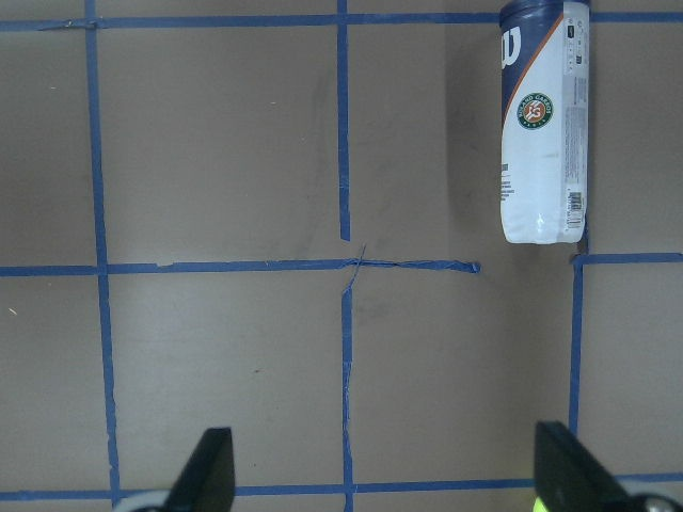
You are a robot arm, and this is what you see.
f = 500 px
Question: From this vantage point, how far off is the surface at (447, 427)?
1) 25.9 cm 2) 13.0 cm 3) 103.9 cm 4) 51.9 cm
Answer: 4)

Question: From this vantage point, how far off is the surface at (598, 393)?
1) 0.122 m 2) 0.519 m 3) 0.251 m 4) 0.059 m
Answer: 2)

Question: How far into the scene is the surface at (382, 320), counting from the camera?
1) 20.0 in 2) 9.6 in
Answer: 1)

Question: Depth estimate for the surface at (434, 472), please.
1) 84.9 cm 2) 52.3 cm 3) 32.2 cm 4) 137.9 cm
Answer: 2)

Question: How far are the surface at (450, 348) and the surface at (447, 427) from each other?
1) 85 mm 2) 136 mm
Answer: 1)

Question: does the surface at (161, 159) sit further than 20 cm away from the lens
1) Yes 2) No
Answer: 1)

